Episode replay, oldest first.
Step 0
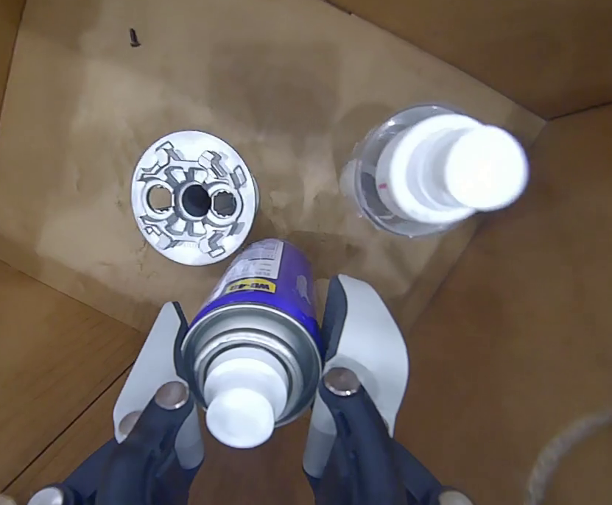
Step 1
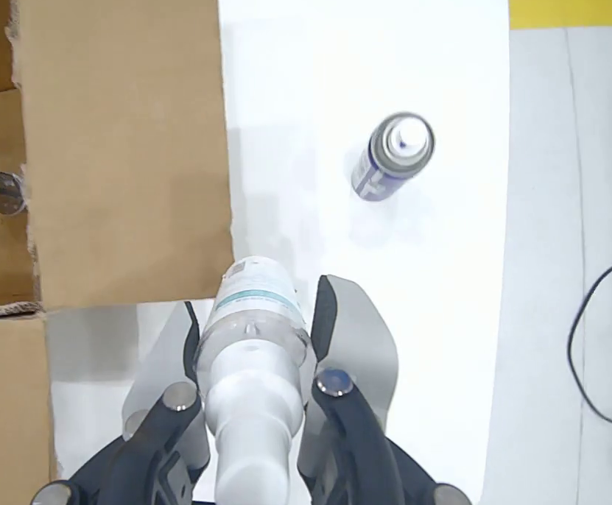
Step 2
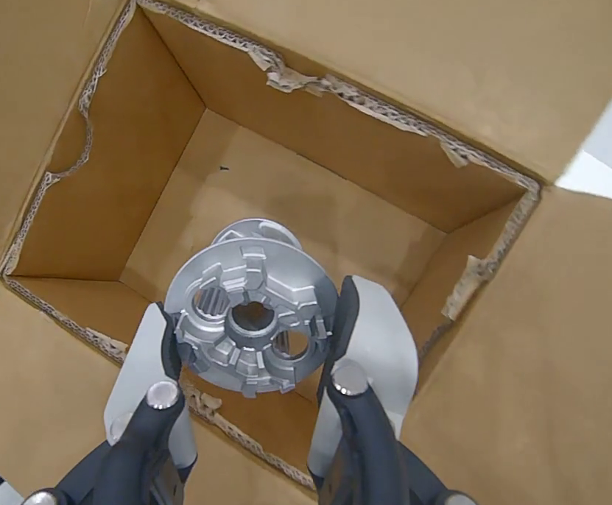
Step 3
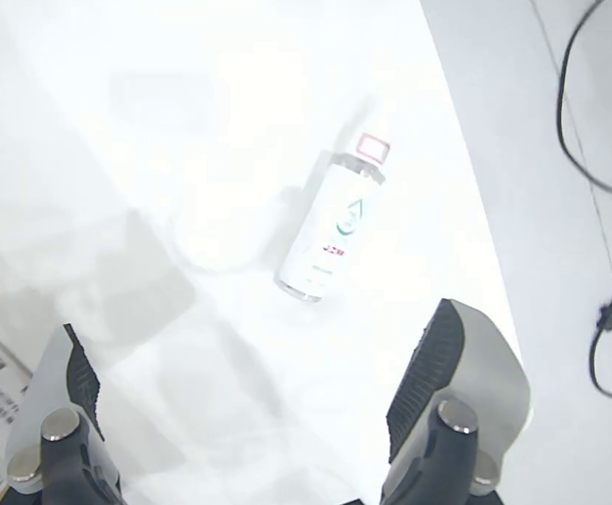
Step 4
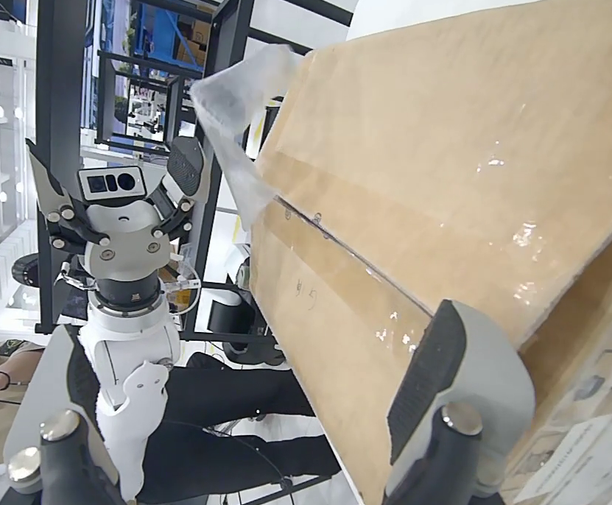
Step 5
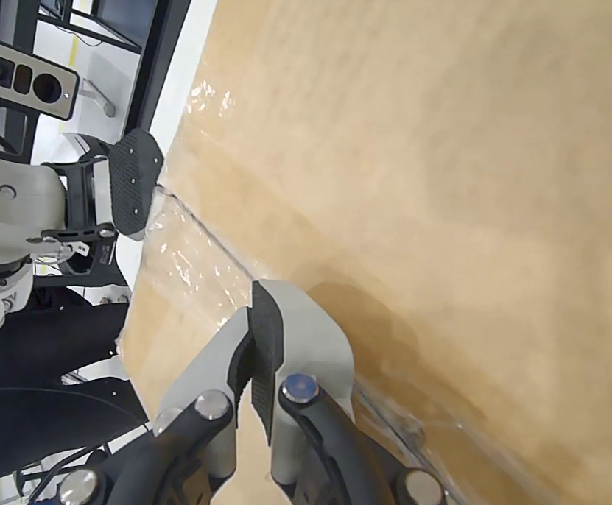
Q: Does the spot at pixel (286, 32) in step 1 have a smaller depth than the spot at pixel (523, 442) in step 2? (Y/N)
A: N
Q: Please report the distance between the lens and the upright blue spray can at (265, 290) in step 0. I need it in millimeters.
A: 108 millimeters
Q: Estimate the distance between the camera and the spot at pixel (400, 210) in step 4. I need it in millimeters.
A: 183 millimeters
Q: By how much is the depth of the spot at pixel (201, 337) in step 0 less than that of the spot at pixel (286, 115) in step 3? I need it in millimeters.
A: 152 millimeters
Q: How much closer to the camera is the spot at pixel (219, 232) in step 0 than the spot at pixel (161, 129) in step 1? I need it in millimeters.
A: 36 millimeters
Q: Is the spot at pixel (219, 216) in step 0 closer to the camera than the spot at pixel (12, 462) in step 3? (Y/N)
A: N
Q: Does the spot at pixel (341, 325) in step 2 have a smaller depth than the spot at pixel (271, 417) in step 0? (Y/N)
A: N
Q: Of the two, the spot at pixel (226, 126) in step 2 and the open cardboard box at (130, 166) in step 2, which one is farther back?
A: the spot at pixel (226, 126) in step 2
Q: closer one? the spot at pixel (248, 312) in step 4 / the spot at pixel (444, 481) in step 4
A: the spot at pixel (444, 481) in step 4
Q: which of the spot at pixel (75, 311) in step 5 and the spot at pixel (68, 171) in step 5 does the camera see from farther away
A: the spot at pixel (75, 311) in step 5
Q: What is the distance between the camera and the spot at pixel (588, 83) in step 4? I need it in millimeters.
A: 119 millimeters
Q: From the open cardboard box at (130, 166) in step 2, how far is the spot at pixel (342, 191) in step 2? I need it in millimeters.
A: 212 millimeters
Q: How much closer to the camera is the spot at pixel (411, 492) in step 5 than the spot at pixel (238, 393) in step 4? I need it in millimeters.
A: 877 millimeters
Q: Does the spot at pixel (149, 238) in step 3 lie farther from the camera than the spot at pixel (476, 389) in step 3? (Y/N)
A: Y
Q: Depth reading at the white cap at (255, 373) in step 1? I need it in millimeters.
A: 80 millimeters
